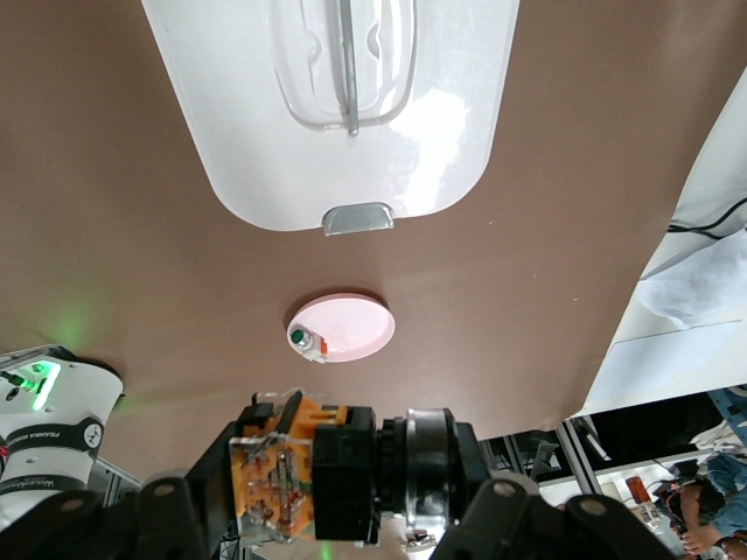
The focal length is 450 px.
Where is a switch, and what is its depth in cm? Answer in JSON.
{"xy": [308, 343], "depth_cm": 77.1}
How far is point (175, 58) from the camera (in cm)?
29.2
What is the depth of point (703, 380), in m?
1.22
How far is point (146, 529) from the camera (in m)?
0.10
